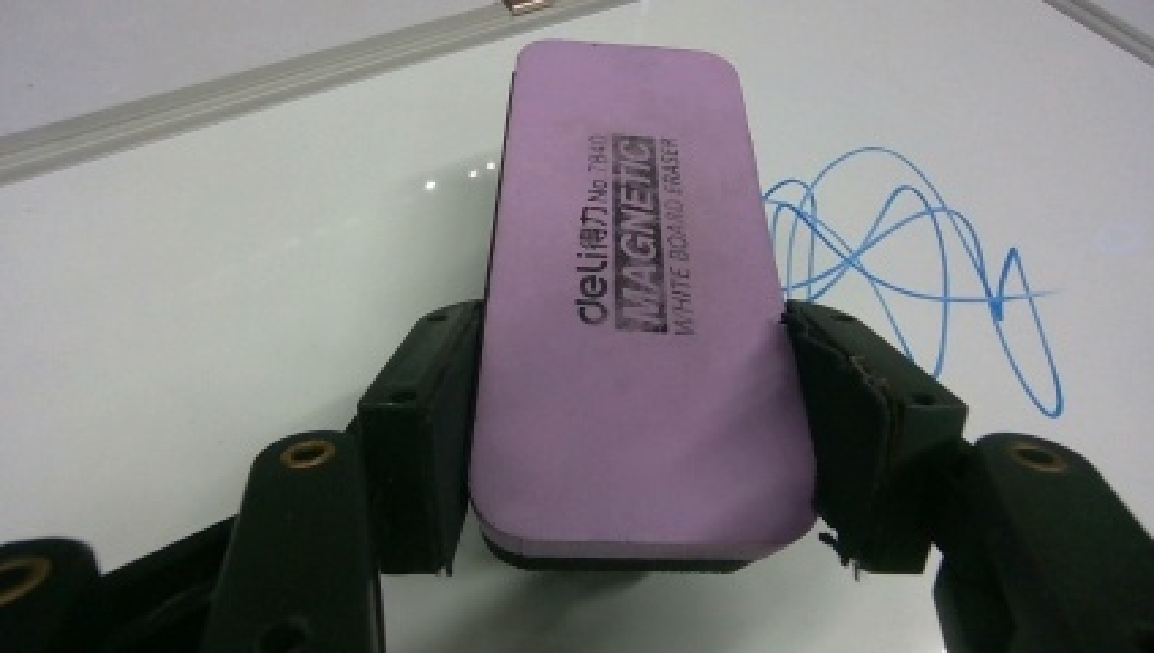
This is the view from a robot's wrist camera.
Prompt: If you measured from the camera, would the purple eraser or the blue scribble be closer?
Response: purple eraser

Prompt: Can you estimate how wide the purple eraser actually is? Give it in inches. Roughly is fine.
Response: 2

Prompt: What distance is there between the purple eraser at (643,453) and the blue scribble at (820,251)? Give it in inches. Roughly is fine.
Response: 5

